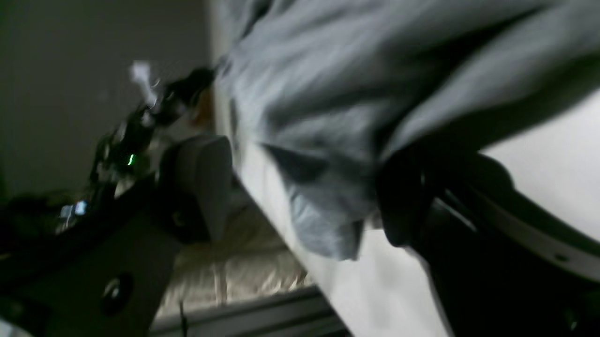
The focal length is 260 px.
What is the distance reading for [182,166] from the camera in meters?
0.077

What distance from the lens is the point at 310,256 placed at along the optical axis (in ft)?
0.741

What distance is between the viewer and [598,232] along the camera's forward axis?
0.051 metres
